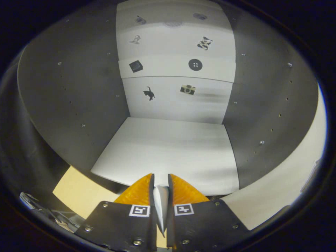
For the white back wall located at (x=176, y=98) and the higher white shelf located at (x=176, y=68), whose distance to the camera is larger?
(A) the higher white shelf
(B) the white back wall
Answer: (B) the white back wall
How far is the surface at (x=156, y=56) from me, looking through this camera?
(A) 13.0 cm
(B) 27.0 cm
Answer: (B) 27.0 cm
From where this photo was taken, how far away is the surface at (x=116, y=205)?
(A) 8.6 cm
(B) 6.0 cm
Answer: (B) 6.0 cm
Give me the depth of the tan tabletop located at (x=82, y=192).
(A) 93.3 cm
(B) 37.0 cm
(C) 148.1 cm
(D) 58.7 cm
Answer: (B) 37.0 cm
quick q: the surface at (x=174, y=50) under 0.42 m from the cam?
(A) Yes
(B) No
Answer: (A) Yes
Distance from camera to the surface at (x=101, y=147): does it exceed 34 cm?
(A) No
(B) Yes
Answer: (A) No
